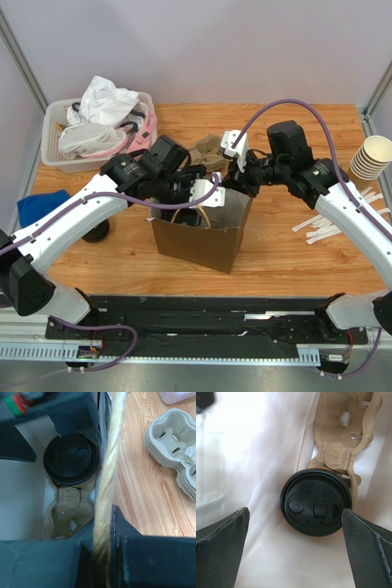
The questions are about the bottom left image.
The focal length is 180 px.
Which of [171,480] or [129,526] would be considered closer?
[129,526]

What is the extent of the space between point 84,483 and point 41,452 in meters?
0.106

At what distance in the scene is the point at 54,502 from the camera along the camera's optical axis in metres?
0.333

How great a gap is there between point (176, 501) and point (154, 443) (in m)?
0.149

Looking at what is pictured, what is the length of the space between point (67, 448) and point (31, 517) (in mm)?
145

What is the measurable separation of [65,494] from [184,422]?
283 millimetres

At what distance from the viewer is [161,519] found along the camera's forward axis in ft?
1.275

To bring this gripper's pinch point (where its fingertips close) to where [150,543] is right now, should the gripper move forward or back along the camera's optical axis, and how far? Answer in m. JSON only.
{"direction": "back", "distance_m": 0.116}

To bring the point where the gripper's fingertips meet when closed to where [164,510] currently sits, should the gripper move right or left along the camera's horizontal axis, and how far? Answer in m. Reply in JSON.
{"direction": "right", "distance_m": 0.143}

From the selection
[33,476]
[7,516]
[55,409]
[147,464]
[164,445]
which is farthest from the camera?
[147,464]

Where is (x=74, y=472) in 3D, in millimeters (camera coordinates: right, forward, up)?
(-35, 268, 27)

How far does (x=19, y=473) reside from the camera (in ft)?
0.931

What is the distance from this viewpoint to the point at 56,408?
0.087m

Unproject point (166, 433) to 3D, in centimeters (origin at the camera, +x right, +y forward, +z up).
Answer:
(15.5, 38.3, 12.7)

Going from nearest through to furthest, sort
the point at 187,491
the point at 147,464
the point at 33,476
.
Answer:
the point at 33,476 → the point at 187,491 → the point at 147,464

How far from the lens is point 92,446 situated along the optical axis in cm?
26.7

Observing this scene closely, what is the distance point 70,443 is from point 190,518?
1.025 ft

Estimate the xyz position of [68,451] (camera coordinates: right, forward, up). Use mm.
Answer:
(-45, 268, 58)

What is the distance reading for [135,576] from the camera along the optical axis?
0.030 m

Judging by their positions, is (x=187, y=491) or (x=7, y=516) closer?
(x=7, y=516)

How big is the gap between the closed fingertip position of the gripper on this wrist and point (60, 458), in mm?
151

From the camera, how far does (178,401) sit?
42.4 cm

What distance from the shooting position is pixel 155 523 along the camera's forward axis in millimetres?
387

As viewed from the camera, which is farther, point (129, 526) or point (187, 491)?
point (187, 491)

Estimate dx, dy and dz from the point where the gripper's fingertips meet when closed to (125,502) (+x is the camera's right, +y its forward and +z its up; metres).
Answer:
(0.055, 0.245, -0.012)

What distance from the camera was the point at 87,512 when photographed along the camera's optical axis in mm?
338
